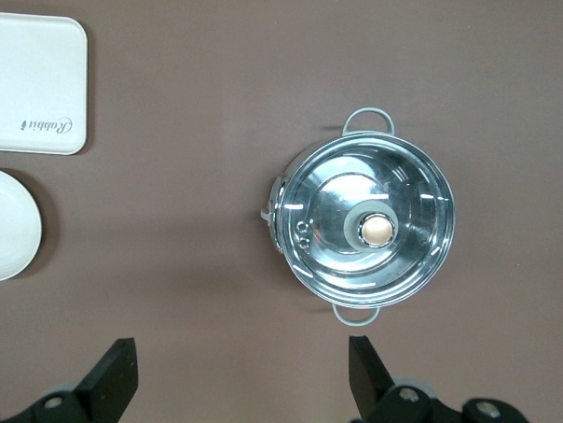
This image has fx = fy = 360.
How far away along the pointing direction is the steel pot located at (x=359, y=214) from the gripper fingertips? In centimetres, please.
29.3 centimetres
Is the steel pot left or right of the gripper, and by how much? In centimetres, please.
Right by 12.9 centimetres
